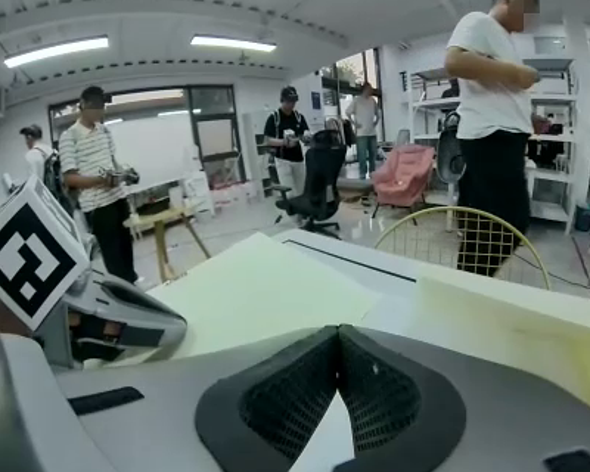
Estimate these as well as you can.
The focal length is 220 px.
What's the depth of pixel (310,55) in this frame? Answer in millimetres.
3510 millimetres
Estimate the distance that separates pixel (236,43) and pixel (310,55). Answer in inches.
74.1 inches
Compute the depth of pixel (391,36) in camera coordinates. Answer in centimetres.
240.6 centimetres
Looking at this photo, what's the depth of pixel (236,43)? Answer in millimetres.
2306 millimetres
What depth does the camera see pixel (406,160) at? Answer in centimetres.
247.1 centimetres
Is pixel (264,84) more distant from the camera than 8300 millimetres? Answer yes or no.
no
